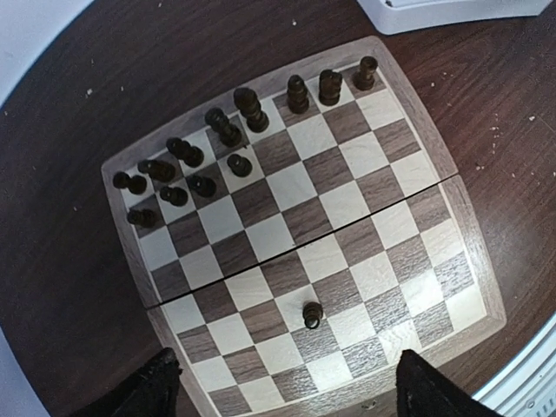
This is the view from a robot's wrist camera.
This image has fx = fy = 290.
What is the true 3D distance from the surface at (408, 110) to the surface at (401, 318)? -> approximately 167 millimeters
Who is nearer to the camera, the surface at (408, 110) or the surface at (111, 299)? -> the surface at (408, 110)
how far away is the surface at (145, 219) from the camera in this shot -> approximately 222 millimeters
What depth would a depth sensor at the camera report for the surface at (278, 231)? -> approximately 220 millimeters
